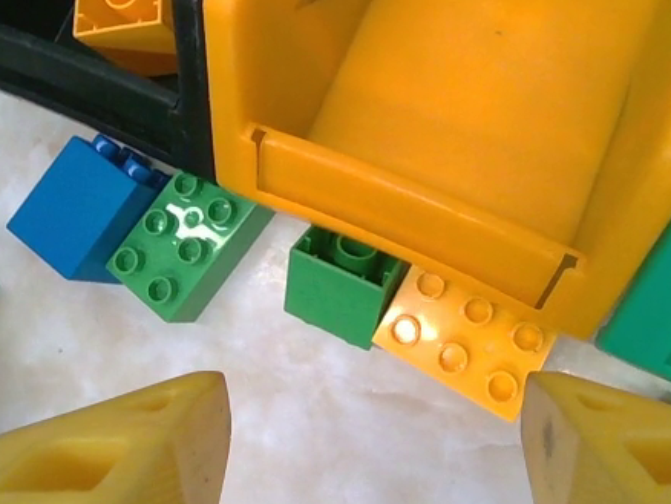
When the green brick near (183, 248) is dragged toward the photo's centre, which side of it trails, right or left?
Answer:
left
For someone standing across from the camera and looking straight back at it, is the green cube near (343, 282) to the right or left of the green brick near (183, 248)?
Answer:
left
From the middle of the image, which direction, right or left, should a sideways sweep go so that it reaches the border having never met the orange bin near (486, 123)?
Answer:
left
